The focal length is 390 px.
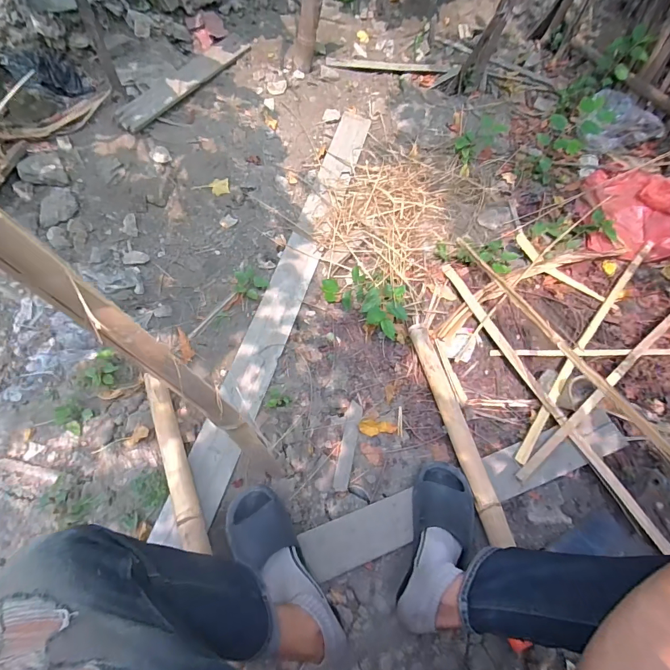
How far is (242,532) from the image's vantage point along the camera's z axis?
776 mm

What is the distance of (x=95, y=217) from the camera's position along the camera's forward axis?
1.153 metres

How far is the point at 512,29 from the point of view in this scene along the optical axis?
63.80 inches

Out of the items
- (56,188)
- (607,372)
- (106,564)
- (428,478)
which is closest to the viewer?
(106,564)

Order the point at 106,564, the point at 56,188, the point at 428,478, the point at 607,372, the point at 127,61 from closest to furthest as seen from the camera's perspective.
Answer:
the point at 106,564 < the point at 428,478 < the point at 607,372 < the point at 56,188 < the point at 127,61

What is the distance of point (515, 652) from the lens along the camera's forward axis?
2.357 feet

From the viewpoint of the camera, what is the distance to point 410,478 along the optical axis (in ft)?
2.877

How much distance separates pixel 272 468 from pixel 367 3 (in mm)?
1775

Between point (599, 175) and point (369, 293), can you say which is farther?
point (599, 175)

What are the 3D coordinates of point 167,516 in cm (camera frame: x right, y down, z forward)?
(-34.8, 37.7, 81.5)

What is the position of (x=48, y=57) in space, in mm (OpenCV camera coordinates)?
(-910, -883, 1250)

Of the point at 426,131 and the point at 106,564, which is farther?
the point at 426,131

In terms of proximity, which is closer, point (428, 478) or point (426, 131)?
point (428, 478)

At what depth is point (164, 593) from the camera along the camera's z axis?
45.3 centimetres

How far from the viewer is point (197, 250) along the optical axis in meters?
1.168

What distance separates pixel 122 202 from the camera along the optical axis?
118.3 centimetres

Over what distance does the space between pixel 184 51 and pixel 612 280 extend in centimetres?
158.9

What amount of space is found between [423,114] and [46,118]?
1.257 metres

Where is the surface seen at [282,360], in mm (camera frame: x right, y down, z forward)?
(-136, 65, 1017)

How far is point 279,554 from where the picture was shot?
721mm

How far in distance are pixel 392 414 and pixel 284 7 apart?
155.8cm

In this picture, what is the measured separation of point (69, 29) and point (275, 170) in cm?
78.2

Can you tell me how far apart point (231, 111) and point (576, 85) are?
1283mm
